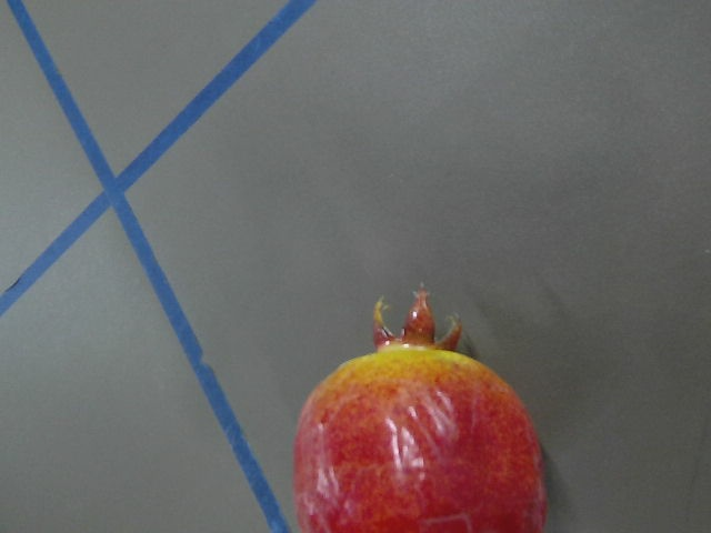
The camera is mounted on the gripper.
- Along the viewing direction, how far away is the spot at pixel (42,174)?
- ~11.7 in
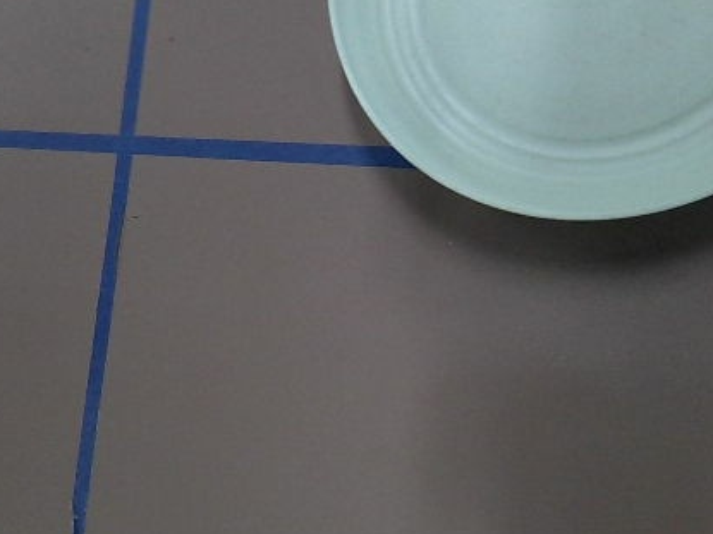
- Along the viewing direction, how far away is the spot at pixel (318,198)?
- ~15.6 in
